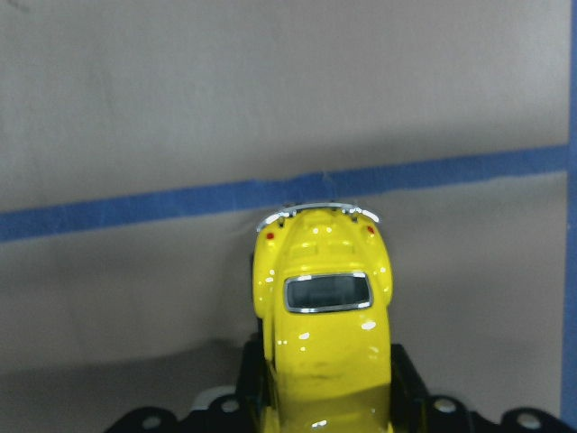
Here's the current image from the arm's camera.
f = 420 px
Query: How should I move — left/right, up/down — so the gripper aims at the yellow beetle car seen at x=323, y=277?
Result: 0.2cm to the left and 4.1cm up in the tool frame.
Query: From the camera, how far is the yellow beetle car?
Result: Roughly 13.3cm from the viewpoint.
